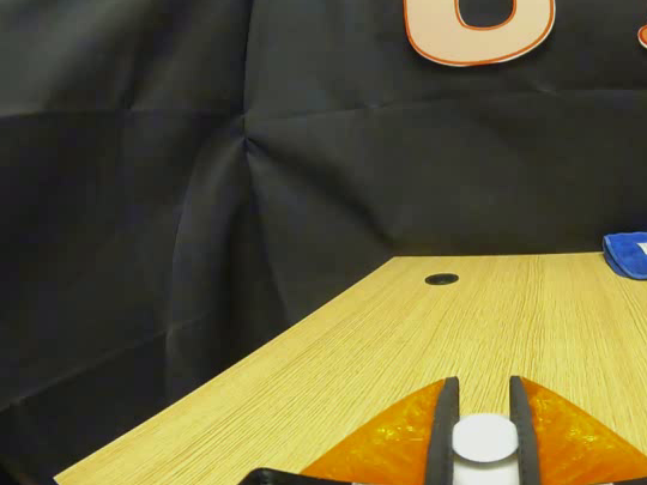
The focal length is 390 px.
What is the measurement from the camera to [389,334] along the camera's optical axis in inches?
16.95

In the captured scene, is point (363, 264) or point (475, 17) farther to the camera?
point (363, 264)

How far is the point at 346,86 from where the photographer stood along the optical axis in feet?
2.126

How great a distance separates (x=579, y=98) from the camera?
1.510ft

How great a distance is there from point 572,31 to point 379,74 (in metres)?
0.342

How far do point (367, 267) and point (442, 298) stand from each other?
0.856 ft

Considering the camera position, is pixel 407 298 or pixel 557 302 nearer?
pixel 557 302

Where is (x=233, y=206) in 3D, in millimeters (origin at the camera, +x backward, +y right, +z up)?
(-712, -175, 72)

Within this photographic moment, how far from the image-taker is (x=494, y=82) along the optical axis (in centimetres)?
52.3

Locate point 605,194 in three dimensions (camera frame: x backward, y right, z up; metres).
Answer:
(-0.496, 0.454, 0.089)

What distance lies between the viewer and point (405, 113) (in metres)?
0.616

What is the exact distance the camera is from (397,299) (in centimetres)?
53.9

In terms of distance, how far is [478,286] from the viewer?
532 millimetres

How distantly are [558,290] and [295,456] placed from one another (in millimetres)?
431

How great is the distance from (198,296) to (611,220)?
73.0 cm

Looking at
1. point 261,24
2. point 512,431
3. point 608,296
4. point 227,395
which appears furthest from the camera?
point 261,24

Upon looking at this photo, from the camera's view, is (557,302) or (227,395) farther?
(557,302)

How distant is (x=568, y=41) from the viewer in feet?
1.418

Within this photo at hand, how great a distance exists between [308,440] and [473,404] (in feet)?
0.445

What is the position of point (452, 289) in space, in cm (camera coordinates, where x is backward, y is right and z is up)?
(-54.3, 18.8, -8.1)

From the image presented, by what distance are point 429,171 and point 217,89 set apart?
433 millimetres

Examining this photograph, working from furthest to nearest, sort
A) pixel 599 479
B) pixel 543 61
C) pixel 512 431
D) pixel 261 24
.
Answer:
pixel 261 24, pixel 543 61, pixel 512 431, pixel 599 479

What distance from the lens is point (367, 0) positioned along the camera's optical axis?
0.575 metres
